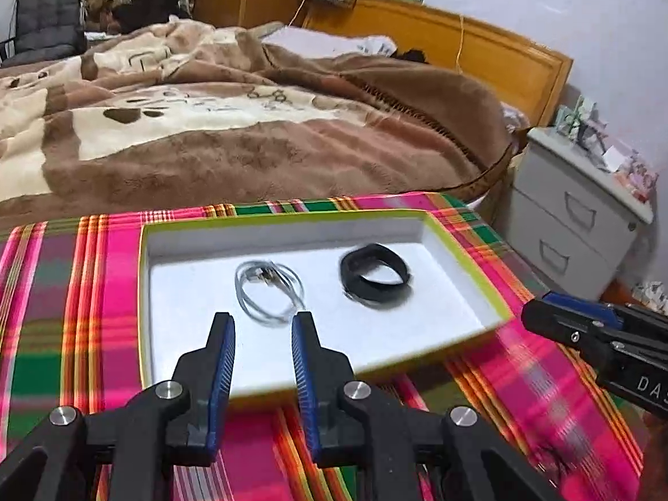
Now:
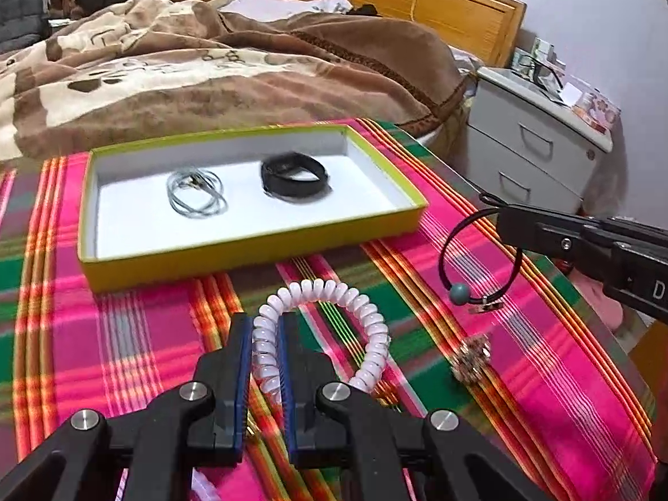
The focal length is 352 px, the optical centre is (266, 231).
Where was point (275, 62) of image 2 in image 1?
[324, 107]
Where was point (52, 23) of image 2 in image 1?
[87, 36]
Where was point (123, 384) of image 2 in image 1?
out of view
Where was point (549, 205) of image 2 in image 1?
[586, 274]
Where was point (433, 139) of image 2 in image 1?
[481, 203]
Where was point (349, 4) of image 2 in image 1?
[394, 46]
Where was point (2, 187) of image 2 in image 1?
[29, 245]
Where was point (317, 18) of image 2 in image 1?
[366, 61]
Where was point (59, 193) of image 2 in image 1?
[100, 267]
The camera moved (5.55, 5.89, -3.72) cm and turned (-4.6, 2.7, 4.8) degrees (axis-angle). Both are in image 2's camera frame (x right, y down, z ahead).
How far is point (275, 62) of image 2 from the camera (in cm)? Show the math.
In image 1: (324, 107)
Lens distortion: too large to triangulate
Estimated depth ≈ 88.8 cm
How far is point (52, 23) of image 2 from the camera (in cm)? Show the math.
In image 1: (87, 36)
Lens distortion: too large to triangulate
Estimated depth ≈ 157.4 cm
